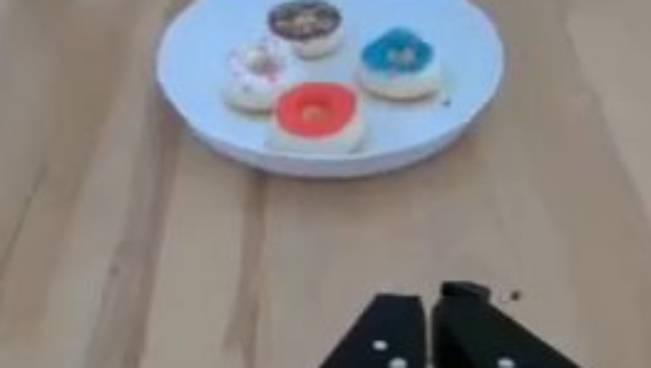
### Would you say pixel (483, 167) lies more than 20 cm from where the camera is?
yes

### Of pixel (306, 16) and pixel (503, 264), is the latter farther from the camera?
no

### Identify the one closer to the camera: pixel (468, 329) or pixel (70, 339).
pixel (468, 329)

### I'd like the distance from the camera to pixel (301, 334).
approx. 34.2 cm

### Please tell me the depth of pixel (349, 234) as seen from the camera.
approx. 38.3 cm

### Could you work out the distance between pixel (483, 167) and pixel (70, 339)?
approx. 21.5 cm

